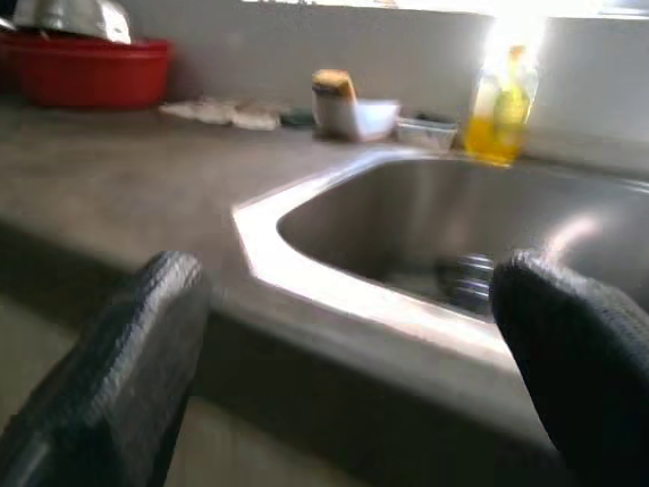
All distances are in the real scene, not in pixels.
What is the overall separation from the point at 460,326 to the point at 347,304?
0.057 meters

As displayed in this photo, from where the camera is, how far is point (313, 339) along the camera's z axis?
209 mm

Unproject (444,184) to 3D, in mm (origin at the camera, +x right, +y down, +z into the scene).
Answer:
(168, -83, 650)

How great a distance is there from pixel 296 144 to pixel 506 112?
286 mm

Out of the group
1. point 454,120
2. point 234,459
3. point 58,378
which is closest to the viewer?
point 58,378

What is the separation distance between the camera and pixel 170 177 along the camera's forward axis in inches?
17.03

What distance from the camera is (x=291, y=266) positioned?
27.7cm

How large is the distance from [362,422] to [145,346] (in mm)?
155

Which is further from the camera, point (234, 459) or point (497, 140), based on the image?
point (497, 140)

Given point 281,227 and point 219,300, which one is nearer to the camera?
point 219,300

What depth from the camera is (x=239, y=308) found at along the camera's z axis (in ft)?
0.749

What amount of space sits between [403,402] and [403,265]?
48.0 centimetres

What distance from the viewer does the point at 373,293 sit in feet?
0.834

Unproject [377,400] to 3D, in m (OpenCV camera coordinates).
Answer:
(0.022, 0.065, 0.194)

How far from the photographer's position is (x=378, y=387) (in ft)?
0.628

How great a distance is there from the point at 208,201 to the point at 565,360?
33.6cm

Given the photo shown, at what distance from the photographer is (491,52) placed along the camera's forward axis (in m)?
0.670

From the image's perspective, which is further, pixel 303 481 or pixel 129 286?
pixel 303 481

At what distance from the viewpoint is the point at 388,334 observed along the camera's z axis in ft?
0.721

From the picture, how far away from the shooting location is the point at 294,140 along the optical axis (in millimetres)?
664

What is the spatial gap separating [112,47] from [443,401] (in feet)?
2.594

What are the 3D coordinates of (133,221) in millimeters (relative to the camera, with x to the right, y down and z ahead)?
(-136, -15, 322)

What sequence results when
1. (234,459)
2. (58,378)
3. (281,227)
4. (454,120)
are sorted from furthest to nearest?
(454,120) → (281,227) → (234,459) → (58,378)
